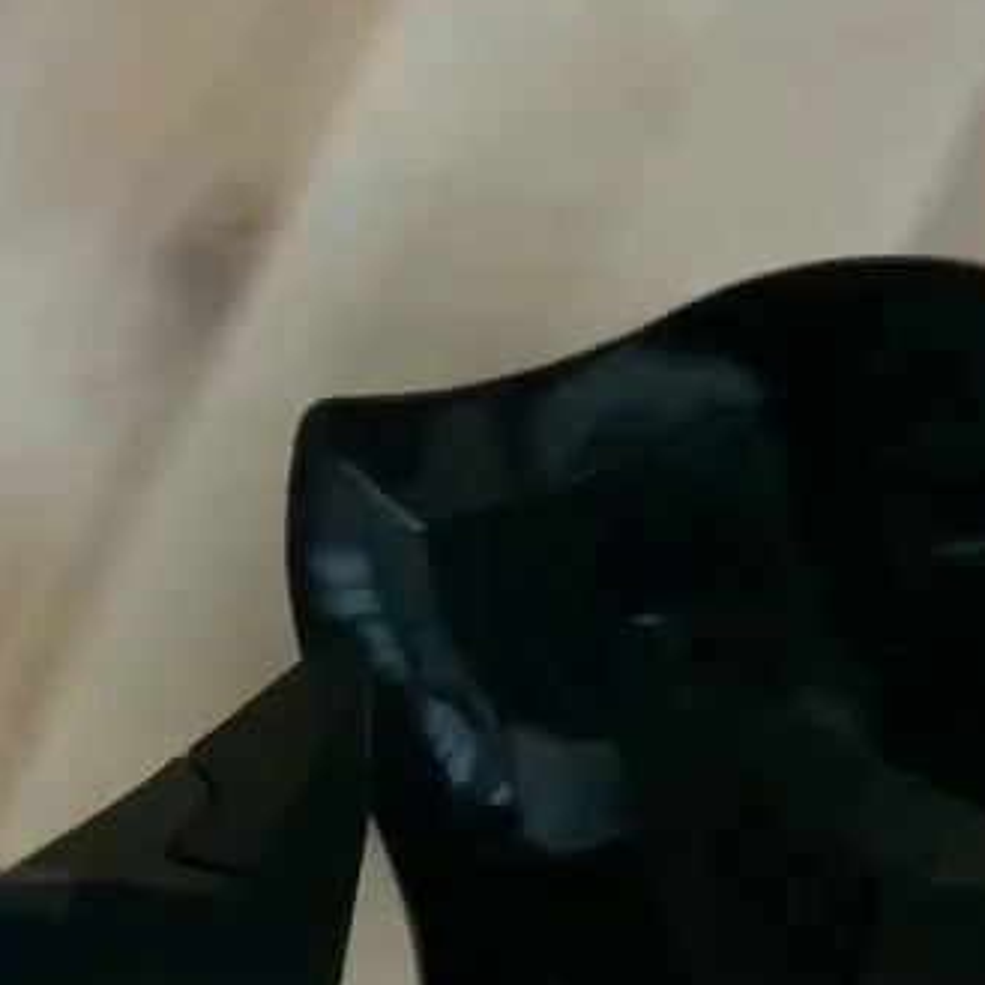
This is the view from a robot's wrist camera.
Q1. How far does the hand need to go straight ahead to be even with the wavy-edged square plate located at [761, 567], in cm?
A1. 1.4 cm

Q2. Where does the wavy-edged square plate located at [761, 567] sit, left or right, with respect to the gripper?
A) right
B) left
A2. A) right

